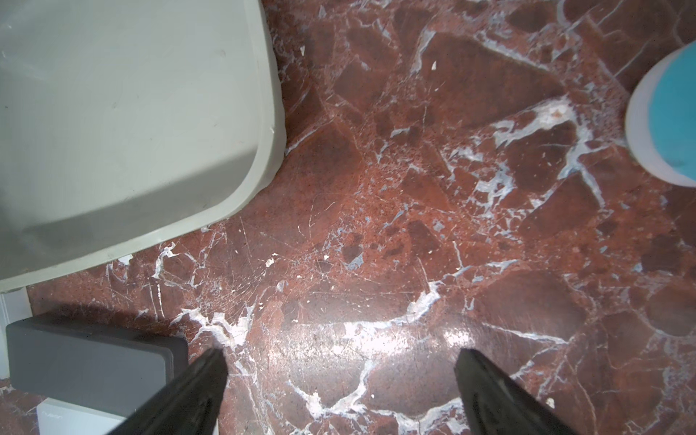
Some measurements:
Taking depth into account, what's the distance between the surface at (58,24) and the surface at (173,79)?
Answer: 13.2 centimeters
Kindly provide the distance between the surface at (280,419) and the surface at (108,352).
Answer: 17.2 centimeters
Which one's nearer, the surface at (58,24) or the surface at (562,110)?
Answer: the surface at (562,110)
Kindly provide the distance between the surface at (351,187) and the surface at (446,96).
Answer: 9.4 centimeters
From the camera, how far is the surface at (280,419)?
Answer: 23.1 centimeters
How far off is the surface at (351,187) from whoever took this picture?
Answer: 19.9 centimeters
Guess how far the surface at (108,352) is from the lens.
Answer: 22.9 centimeters
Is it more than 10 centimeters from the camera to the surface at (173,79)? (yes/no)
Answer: yes
